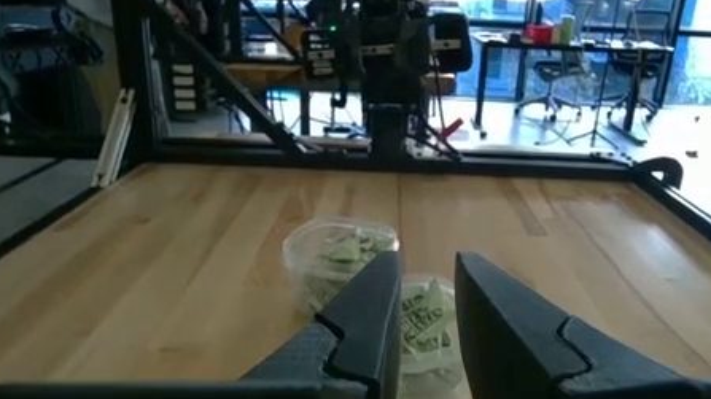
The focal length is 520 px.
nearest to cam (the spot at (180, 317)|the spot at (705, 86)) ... the spot at (180, 317)
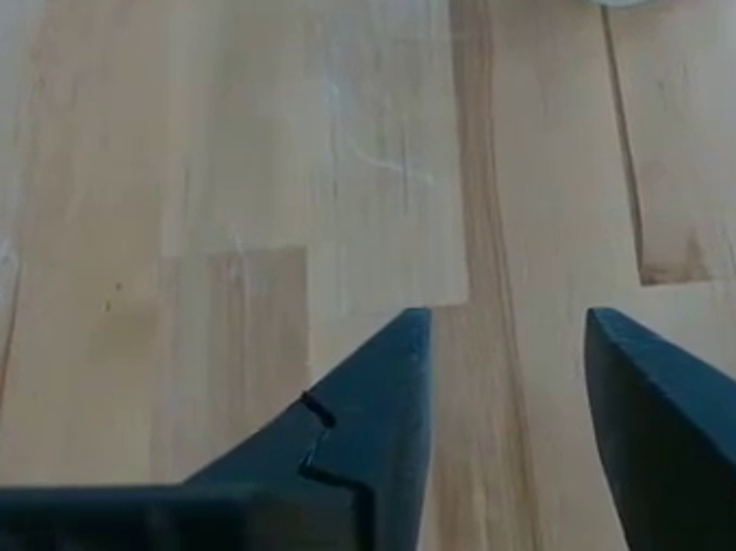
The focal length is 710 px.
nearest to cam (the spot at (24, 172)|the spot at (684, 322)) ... the spot at (684, 322)
